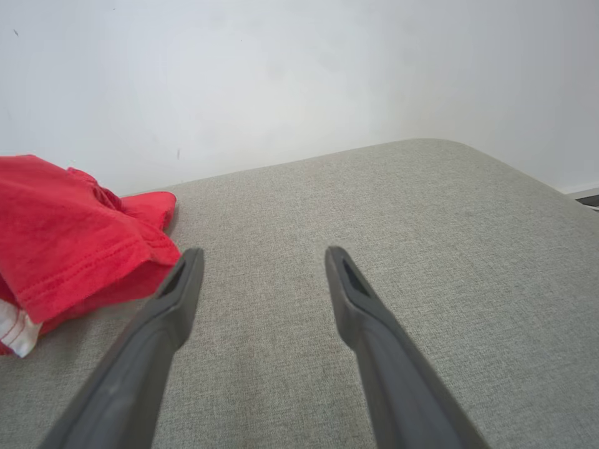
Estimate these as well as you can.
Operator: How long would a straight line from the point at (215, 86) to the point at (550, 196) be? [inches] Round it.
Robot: roughly 19 in
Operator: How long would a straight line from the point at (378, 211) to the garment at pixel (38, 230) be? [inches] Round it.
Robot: roughly 10 in
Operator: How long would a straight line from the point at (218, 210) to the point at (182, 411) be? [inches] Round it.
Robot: roughly 8 in
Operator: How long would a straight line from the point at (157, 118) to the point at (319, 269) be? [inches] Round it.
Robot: roughly 18 in
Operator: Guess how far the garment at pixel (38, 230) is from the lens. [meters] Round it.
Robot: It's roughly 0.14 m from the lens.
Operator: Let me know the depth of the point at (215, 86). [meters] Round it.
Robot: I'd say 0.52 m.
